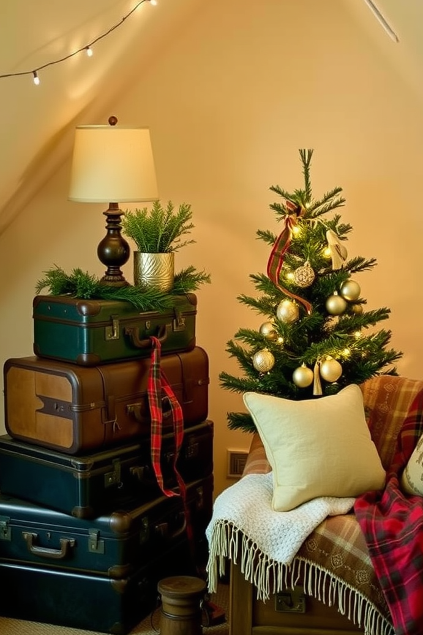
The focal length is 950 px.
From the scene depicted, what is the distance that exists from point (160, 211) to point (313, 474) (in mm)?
1127

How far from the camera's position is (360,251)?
13.1ft

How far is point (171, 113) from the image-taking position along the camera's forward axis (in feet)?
13.3

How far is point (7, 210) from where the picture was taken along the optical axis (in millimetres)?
3758

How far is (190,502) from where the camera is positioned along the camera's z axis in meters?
3.55

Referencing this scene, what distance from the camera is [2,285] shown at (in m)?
4.06

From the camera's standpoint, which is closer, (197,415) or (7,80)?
(7,80)

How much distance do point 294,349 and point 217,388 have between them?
753 millimetres

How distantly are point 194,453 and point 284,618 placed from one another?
35.0 inches

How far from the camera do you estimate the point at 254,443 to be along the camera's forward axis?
3.47 metres

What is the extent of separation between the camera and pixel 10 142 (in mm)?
3050

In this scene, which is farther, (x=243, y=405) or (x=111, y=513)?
(x=243, y=405)

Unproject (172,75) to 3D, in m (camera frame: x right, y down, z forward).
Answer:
(-0.17, -1.03, 4.04)

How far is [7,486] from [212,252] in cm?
136

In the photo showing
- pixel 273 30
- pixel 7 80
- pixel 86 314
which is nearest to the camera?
pixel 7 80

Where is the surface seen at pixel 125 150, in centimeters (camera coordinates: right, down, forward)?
(-30, -58, 331)

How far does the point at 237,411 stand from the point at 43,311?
1.18 meters

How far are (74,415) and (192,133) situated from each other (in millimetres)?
1507

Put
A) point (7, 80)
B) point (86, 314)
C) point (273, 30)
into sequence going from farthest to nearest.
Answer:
point (273, 30)
point (86, 314)
point (7, 80)

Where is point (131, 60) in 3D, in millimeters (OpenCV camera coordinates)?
(-313, -1003, 3717)

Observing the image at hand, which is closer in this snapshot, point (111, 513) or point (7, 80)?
point (7, 80)

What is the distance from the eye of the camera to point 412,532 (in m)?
2.66

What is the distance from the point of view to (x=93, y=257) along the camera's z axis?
13.4ft
